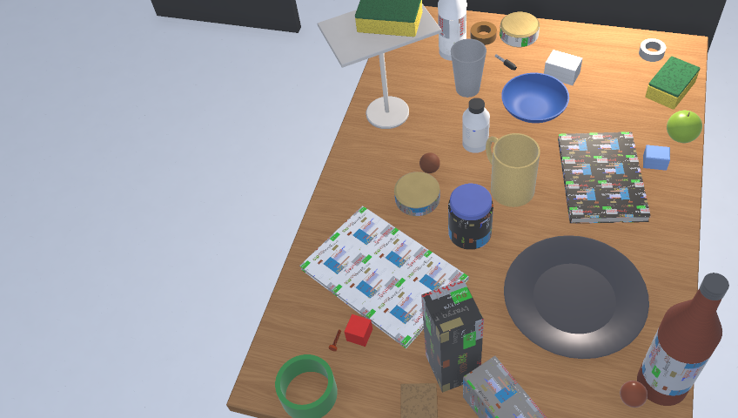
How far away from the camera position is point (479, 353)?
1122 mm

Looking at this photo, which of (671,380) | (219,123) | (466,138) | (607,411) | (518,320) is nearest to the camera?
(671,380)

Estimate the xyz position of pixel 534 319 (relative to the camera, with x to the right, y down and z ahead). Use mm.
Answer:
(275, 182, 1240)

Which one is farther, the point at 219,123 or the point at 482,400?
the point at 219,123

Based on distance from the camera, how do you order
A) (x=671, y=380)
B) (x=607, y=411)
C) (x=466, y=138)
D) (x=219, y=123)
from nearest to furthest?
(x=671, y=380), (x=607, y=411), (x=466, y=138), (x=219, y=123)

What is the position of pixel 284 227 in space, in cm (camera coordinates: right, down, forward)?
(-25.3, 5.6, 223.2)

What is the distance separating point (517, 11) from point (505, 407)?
0.96 m

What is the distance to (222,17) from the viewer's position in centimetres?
279.6

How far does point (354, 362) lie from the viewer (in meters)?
1.23

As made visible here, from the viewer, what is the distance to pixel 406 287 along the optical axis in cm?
129.4

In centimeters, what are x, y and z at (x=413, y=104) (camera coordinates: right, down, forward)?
(9.4, -21.8, 156.9)

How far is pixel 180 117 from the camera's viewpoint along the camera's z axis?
254.9 centimetres

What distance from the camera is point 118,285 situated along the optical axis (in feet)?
7.10

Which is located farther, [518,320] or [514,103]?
[514,103]

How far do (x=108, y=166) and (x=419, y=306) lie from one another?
153.5 centimetres

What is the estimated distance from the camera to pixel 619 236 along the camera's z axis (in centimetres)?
133.0

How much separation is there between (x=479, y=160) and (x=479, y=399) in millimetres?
524

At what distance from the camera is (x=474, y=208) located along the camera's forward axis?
126.7 cm

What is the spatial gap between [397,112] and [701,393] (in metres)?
1.03

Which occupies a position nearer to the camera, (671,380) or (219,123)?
(671,380)

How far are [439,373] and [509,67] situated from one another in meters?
0.74

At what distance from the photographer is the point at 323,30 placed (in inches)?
54.41

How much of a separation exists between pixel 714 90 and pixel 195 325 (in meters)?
1.76
